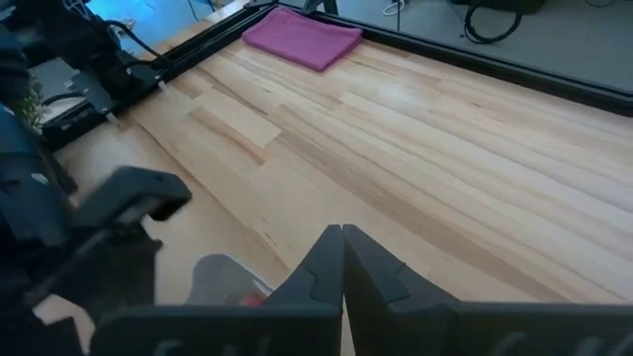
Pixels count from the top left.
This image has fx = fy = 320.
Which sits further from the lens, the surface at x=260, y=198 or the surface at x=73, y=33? surface at x=73, y=33
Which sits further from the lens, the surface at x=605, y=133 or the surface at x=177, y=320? surface at x=605, y=133
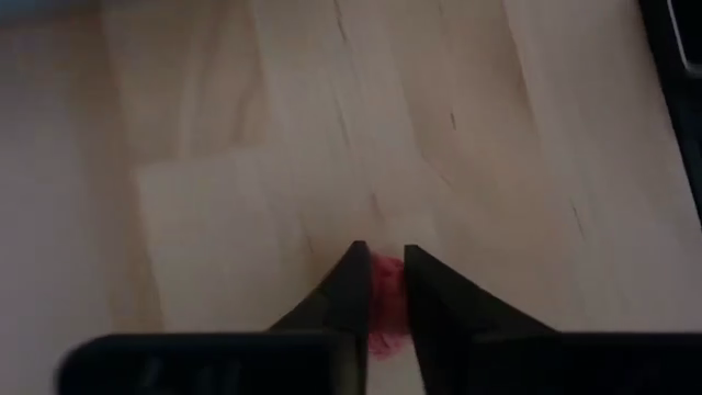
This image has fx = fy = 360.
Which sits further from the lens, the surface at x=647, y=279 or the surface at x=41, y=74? surface at x=647, y=279
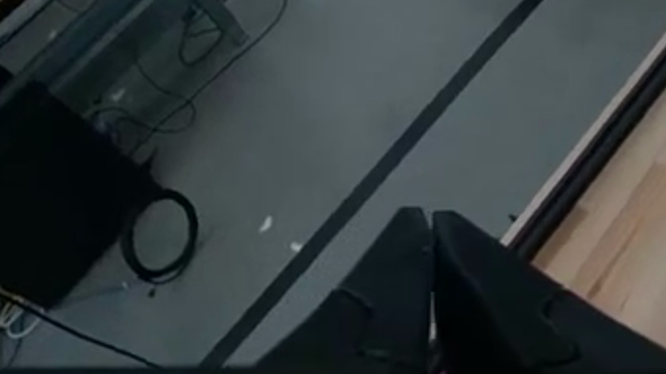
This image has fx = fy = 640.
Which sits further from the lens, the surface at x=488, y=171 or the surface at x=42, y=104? surface at x=42, y=104
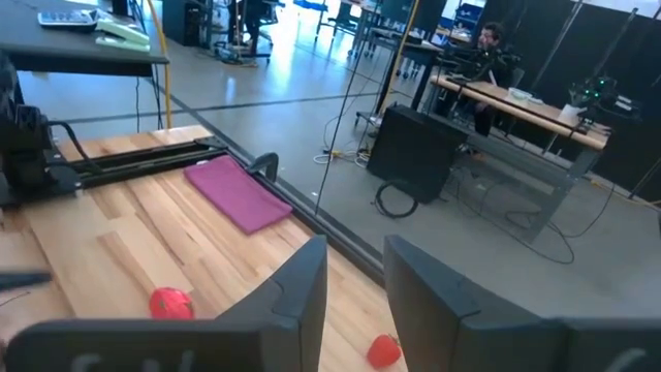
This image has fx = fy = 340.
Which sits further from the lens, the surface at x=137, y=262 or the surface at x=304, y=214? surface at x=304, y=214
